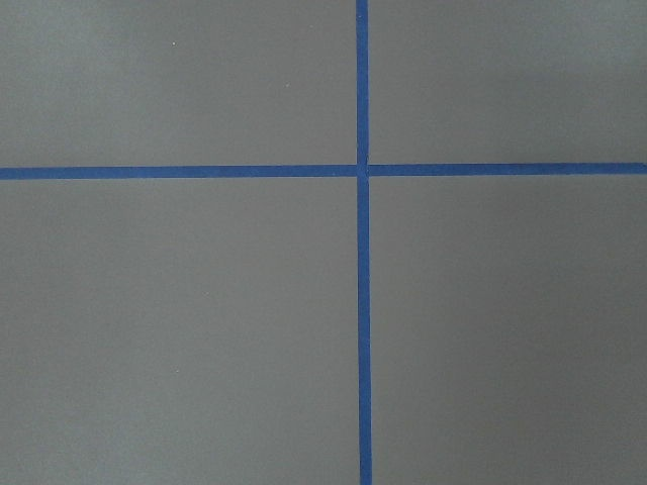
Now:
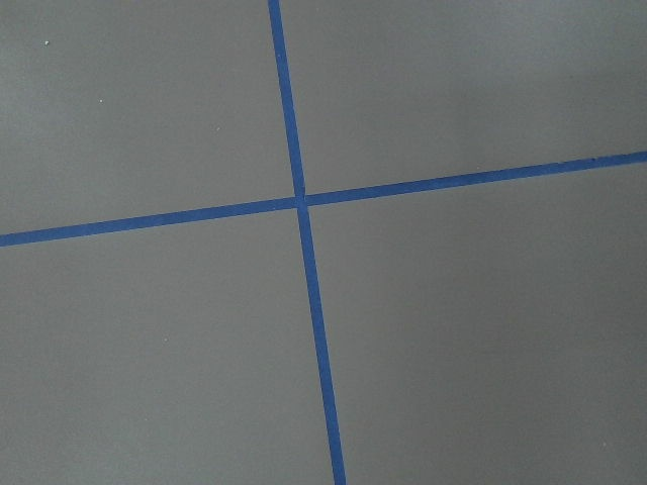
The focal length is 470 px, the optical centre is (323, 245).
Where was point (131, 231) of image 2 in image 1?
[187, 179]
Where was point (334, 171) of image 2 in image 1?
[400, 143]
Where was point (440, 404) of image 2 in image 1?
[480, 400]
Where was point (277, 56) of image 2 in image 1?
[357, 16]
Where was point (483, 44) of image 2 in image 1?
[578, 28]
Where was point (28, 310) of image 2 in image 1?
[77, 245]
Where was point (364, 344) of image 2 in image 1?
[409, 326]
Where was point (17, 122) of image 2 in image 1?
[89, 56]
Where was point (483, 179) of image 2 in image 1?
[559, 170]
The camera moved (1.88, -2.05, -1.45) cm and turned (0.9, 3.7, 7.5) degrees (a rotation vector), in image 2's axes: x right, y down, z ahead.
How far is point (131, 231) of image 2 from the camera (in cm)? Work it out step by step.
Same point in image 1: (187, 179)
Lens distortion: small
With the camera's turn undone = (187, 179) rotated by (-0.9, -3.7, -7.5) degrees = (147, 206)
Parallax in y = 206 − 231 = -25 px
Pixels from centre = 206 − 245 = -39 px
Depth = (focal length × move down − pixels from centre × move ahead) ÷ parallax = (470 × (-2.05) − (-39) × (-1.45)) ÷ (-25) = (-963.5 − 56.55) ÷ (-25) = -1020.05 ÷ (-25) = 40.8 cm
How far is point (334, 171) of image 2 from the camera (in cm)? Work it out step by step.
Same point in image 1: (400, 143)
Lens distortion: small
With the camera's turn undone = (400, 143) rotated by (-0.9, -3.7, -7.5) degrees = (356, 144)
Parallax in y = 144 − 171 = -27 px
Pixels from centre = 144 − 245 = -101 px
Depth = (focal length × move down − pixels from centre × move ahead) ÷ parallax = (470 × (-2.05) − (-101) × (-1.45)) ÷ (-27) = (-963.5 − 146.45) ÷ (-27) = -1109.95 ÷ (-27) = 41.1 cm
